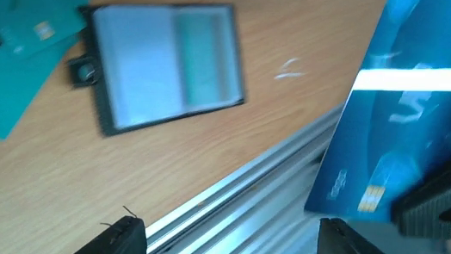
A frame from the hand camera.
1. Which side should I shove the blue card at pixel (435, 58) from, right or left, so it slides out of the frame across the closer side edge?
left
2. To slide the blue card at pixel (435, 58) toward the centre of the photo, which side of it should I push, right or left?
right
